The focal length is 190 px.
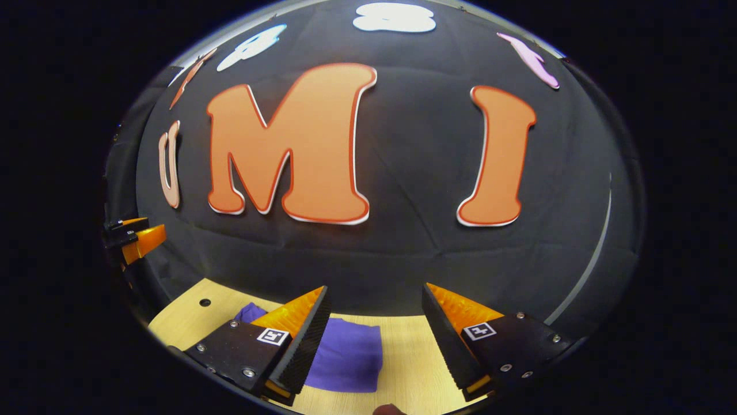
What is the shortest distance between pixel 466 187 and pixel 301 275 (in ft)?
1.292

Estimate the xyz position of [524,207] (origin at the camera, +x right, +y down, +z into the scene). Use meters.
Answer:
(0.324, -0.015, 0.285)

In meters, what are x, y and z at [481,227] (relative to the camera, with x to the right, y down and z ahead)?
(0.213, 0.030, 0.308)

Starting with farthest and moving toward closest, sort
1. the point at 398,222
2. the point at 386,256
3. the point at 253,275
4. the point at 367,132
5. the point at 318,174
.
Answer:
1. the point at 253,275
2. the point at 386,256
3. the point at 398,222
4. the point at 318,174
5. the point at 367,132

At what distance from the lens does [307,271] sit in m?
0.368

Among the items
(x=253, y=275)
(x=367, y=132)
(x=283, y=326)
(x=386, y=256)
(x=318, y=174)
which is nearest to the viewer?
(x=283, y=326)

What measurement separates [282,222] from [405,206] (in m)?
0.218

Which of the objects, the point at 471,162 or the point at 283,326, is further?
the point at 471,162

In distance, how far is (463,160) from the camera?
25.5 cm

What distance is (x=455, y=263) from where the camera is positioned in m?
0.350

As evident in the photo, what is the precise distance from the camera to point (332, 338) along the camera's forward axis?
0.371 meters

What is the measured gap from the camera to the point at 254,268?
380mm

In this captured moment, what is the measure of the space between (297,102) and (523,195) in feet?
1.475

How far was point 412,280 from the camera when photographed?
1.234 feet

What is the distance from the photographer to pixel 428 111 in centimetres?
22.5

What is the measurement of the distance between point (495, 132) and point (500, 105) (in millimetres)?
69

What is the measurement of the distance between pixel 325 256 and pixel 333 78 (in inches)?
14.03

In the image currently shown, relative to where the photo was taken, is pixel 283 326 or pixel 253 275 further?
pixel 253 275

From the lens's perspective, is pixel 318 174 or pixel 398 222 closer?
pixel 318 174

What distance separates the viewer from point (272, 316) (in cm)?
8.6

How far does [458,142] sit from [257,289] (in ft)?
2.094

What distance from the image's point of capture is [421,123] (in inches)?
9.19

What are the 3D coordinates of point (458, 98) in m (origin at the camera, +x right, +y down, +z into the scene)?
(0.140, -0.207, 0.211)
